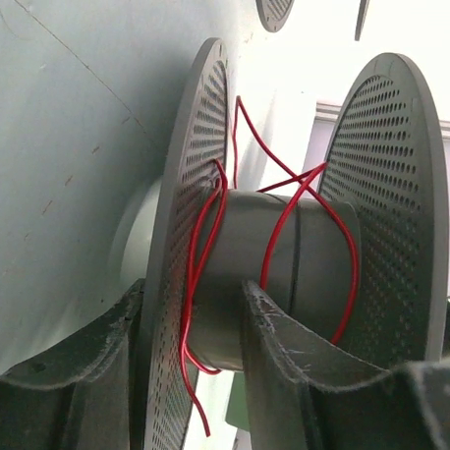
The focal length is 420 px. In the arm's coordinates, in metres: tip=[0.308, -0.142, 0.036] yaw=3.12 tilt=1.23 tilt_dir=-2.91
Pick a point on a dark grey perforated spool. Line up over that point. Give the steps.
Dark grey perforated spool: pixel (384, 174)
Going straight down, the gripper lands at: (197, 290)
Error right in the picture ≈ 0.049 m
Error up in the picture ≈ 0.031 m
Picture right, in the arm's axes = (cos(yaw), sin(yaw)) = (cos(3.12), sin(3.12)) = (-1.000, 0.022)
Picture up, in the arm's axes = (-sin(yaw), cos(yaw)) = (-0.022, -1.000)
Move = error right × picture right + error up × picture up = 0.049 × (-1.000, 0.022) + 0.031 × (-0.022, -1.000) = (-0.050, -0.030) m
Goal = tip + move = (0.308, -0.142) + (-0.050, -0.030) = (0.258, -0.172) m
Distance to move = √((-0.050)² + (-0.030)²) = 0.058 m
Lined up already (within 0.02 m)? 0.058 ≥ 0.02, so no
